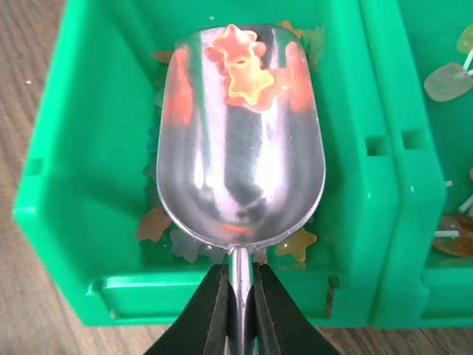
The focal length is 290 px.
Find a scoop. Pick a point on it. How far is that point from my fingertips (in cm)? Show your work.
Where the fingertips would meet: at (239, 281), depth ~ 9.5 cm
Scoop: at (240, 166), depth ~ 9.3 cm
Forward = object depth - fingertip depth = 9.3 - 9.5 = -0.2 cm
Right of the fingertips ~ 0.0 cm
Down from the fingertips ~ -3.8 cm
Total distance = sqrt(forward**2 + right**2 + down**2) = sqrt((-0.2)**2 + 0.0**2 + (-3.8)**2) = 3.8 cm
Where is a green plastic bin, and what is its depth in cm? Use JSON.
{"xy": [81, 205], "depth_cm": 11.2}
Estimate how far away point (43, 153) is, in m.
0.100
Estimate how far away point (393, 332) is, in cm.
13.9
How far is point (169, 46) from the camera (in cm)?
19.2
